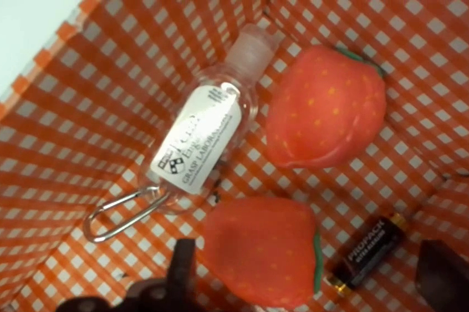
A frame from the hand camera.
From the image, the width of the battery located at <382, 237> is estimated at 0.014m.
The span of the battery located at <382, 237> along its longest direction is 0.049m.
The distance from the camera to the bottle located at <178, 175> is 0.195m.
